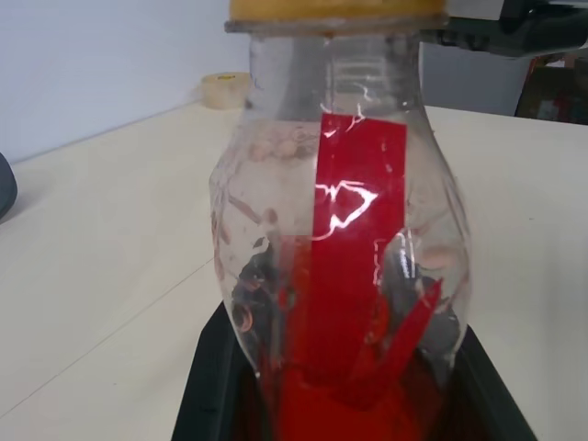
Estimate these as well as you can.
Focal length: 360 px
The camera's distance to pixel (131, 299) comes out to 28.8 cm.
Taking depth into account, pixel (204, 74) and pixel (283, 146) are 79.8 cm apart.
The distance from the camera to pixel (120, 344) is 25.2 cm.
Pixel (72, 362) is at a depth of 24.2 cm.
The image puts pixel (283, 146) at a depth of 8.3 cm.
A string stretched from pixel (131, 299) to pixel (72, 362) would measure 6.0 cm.
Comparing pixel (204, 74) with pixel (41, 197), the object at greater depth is pixel (204, 74).
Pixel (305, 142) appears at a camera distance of 7.6 cm.
